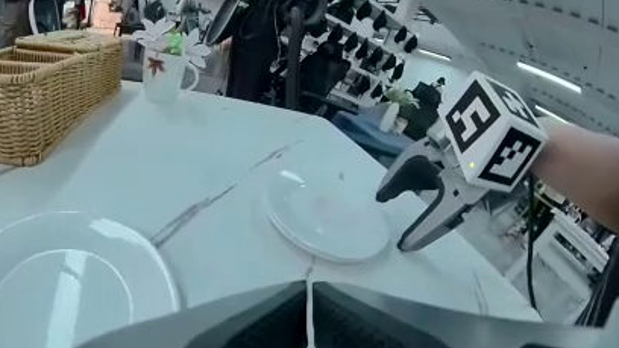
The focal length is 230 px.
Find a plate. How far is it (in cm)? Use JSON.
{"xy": [336, 222], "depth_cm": 26.2}
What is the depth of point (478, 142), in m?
0.168
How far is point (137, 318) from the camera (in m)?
0.106
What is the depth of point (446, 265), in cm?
26.2
